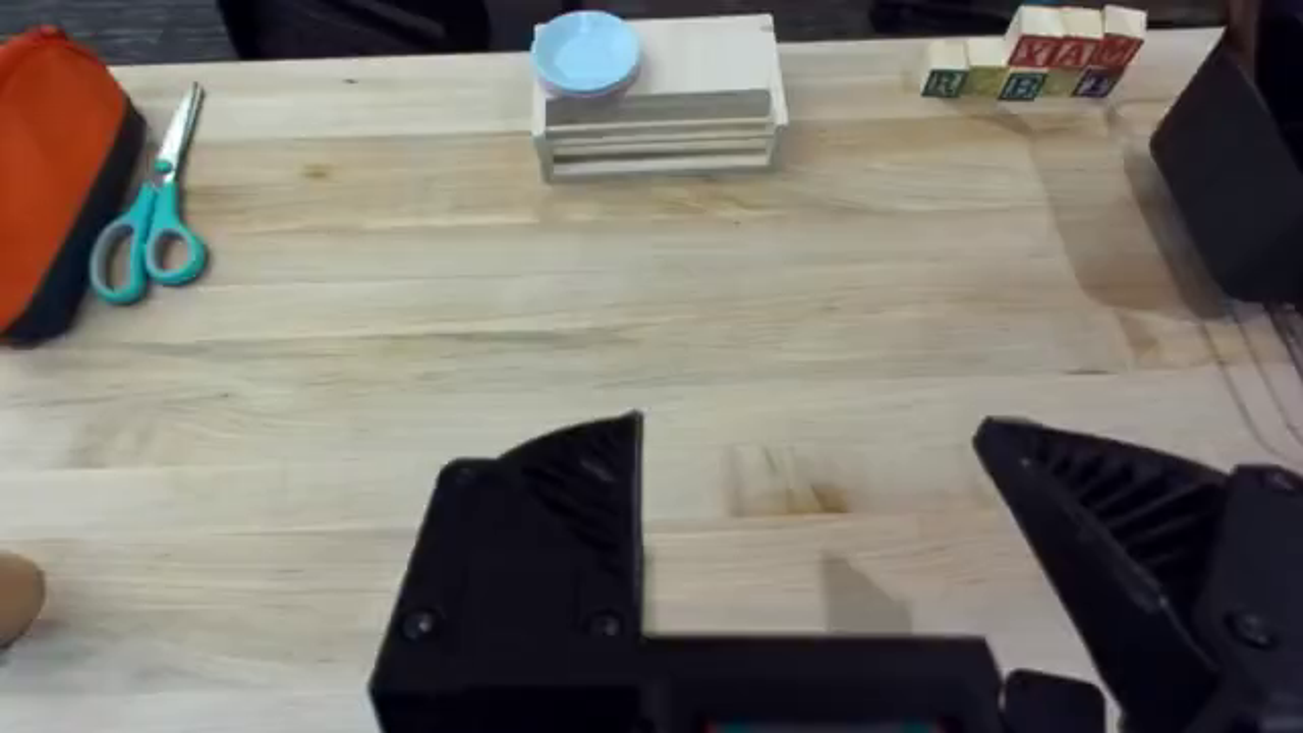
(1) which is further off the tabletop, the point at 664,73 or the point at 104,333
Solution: The point at 664,73.
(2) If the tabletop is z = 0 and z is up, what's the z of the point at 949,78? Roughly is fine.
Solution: 2cm.
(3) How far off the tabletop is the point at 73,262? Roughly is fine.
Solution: 2cm.
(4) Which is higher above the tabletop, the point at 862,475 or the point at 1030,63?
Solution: The point at 1030,63.
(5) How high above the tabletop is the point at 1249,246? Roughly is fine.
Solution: 7cm.
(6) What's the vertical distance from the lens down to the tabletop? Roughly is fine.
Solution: 46cm.
